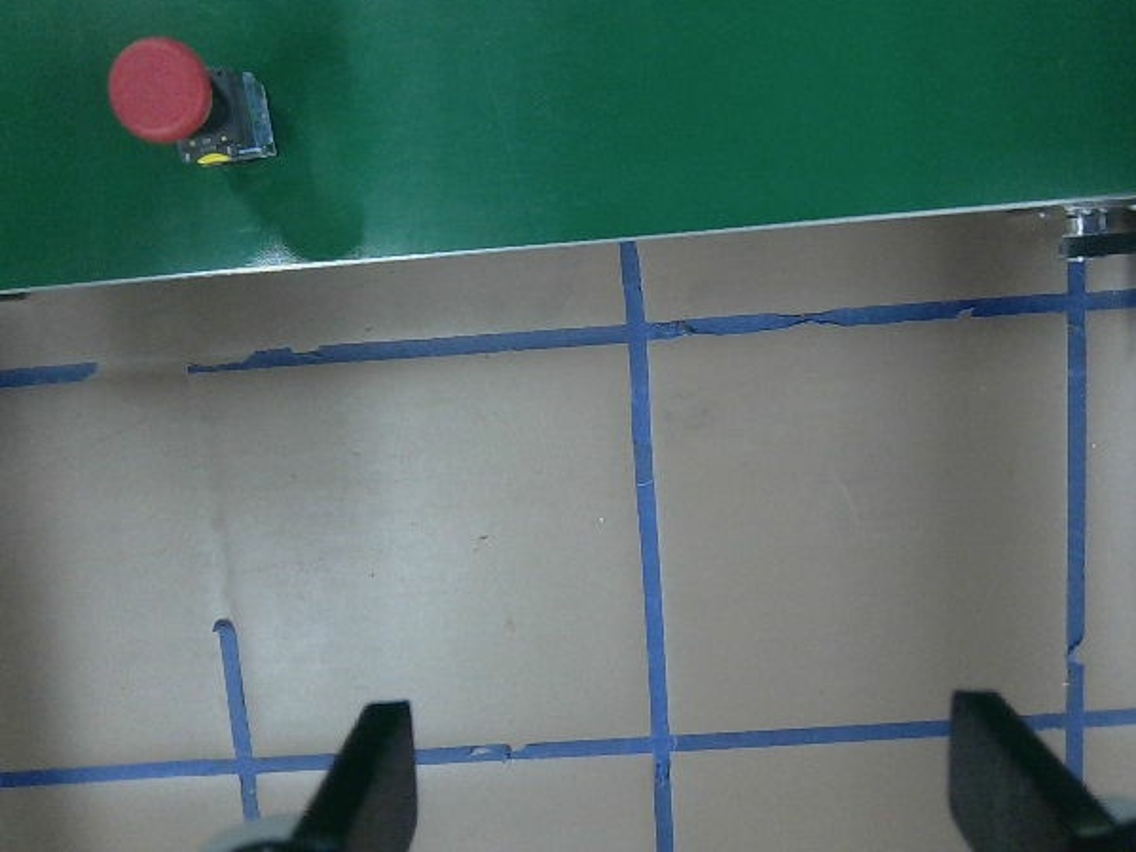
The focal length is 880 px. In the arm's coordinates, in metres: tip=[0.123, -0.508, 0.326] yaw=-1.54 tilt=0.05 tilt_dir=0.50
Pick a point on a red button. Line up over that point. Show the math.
Red button: pixel (158, 74)
Where the gripper would land: (648, 461)
Gap right in the image ≈ -0.190 m
Gap up in the image ≈ 0.176 m
Image right, in the arm's axes = (cos(yaw), sin(yaw)) = (cos(-1.54), sin(-1.54)) = (0.031, -1.000)
Image up, in the arm's axes = (-sin(yaw), cos(yaw)) = (1.000, 0.031)
Move = gap right × image right + gap up × image up = -0.190 × (0.031, -1.000) + 0.176 × (1.000, 0.031) = (0.170, 0.195) m
Target = tip + move = (0.123, -0.508) + (0.170, 0.195) = (0.293, -0.313) m
Length of the move = √(0.170² + 0.195²) = 0.259 m
Lined up before the move (within 0.02 m)? 0.259 ≥ 0.02, so no
